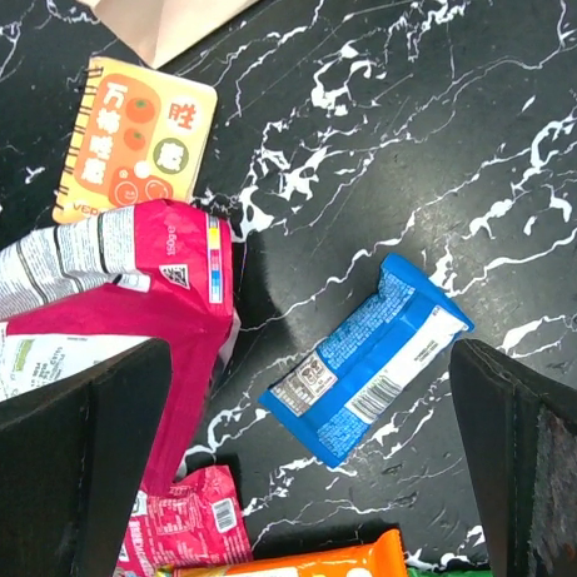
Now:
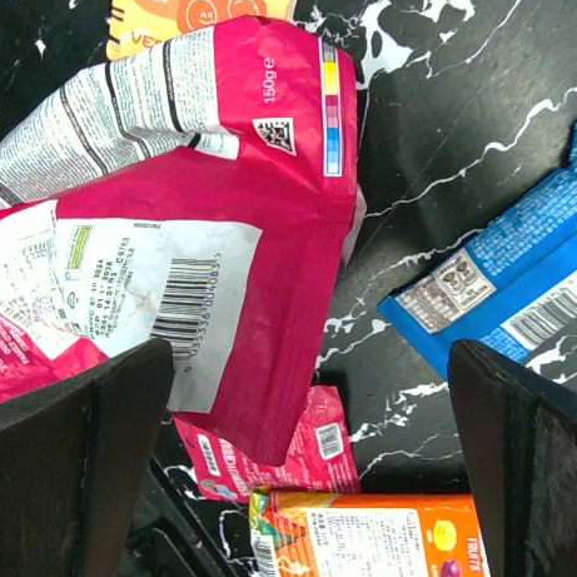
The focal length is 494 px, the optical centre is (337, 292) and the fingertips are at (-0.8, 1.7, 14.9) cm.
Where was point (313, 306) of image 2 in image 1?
[196, 392]
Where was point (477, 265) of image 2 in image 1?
[324, 363]
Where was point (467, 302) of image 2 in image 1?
[319, 389]
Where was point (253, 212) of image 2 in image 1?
[157, 328]
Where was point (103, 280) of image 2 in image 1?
[39, 377]
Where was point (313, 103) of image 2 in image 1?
[201, 254]
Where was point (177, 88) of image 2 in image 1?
[106, 245]
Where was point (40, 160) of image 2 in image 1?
out of view
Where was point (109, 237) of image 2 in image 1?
[47, 347]
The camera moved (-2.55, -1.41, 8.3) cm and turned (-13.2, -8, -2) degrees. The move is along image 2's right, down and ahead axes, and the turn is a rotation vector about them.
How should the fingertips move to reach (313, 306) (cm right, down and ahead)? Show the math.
In image 1: (196, 392)
Lens distortion: small
Without the rotation = (196, 392) rotated by (13.2, 8, 2) degrees = (269, 272)
Parallax in x = 269 - 313 = -44 px
Pixels from centre = 269 - 337 = -68 px
Depth = (focal length * move right - pixels from centre * move ahead) / parallax = (494 * (-2.55) - (-68) * 8.3) / (-44) = (-1259.7 - (-564.4)) / (-44) = -695.3 / (-44) = 15.8 cm
Right of the camera = (x - centre x) * depth / focal length = (313 - 337) * 15.8 / 494 = -0.8 cm
Down from the camera = (y - centre y) * depth / focal length = (306 - 292) * 15.8 / 494 = 0.4 cm
From the fingertips = (right, down, depth) - fingertips = (-0.8, 0.4, 15.8) - (-0.8, 1.7, 14.9) = (0.0, -1.3, 0.9) cm
Is that point where the fingertips would close? maybe
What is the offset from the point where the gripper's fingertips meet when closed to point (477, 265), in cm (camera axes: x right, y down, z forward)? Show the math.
In image 1: (324, 363)
Lens distortion: small
Without the rotation = (324, 363) rotated by (13.2, 8, 2) degrees = (393, 249)
Parallax in x = 393 - 477 = -84 px
Pixels from centre = 393 - 337 = 56 px
Depth = (focal length * move right - pixels from centre * move ahead) / parallax = (494 * (-2.55) - 56 * 8.3) / (-84) = (-1259.7 - 464.8) / (-84) = -1724.5 / (-84) = 20.5 cm
Right of the camera = (x - centre x) * depth / focal length = (477 - 337) * 20.5 / 494 = 5.8 cm
Down from the camera = (y - centre y) * depth / focal length = (265 - 292) * 20.5 / 494 = -1.1 cm
From the fingertips = (right, down, depth) - fingertips = (5.8, -1.1, 20.5) - (-0.8, 1.7, 14.9) = (6.6, -2.8, 5.6) cm
Is that point where the fingertips would close? no
